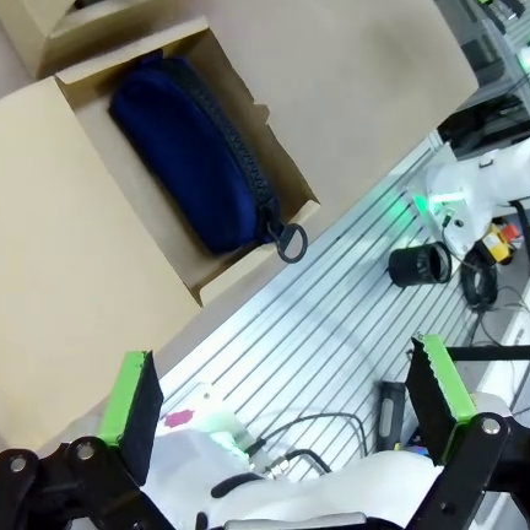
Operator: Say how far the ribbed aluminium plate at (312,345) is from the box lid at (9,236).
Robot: 54.3 cm.
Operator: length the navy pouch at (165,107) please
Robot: 21.9 cm.
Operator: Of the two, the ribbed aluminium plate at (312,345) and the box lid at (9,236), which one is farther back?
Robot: The ribbed aluminium plate.
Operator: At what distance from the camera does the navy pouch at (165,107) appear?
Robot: 42.0 cm.
